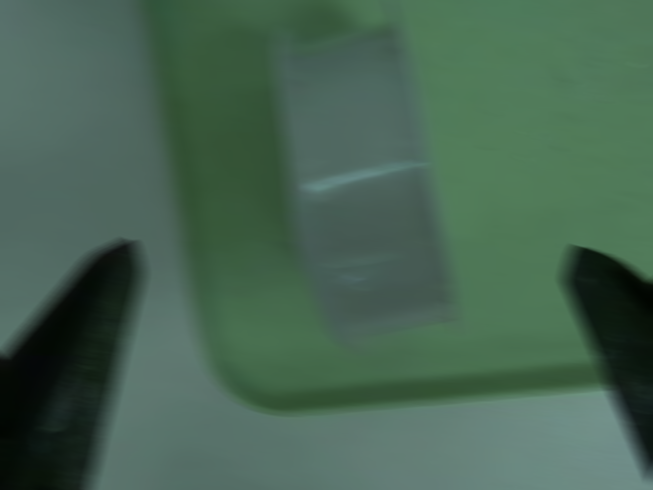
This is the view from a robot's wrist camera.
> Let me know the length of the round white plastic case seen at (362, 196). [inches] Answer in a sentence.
My estimate is 3.2in.
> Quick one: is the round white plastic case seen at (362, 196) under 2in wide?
yes
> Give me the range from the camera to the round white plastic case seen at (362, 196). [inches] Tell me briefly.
Approximately 5.5in.
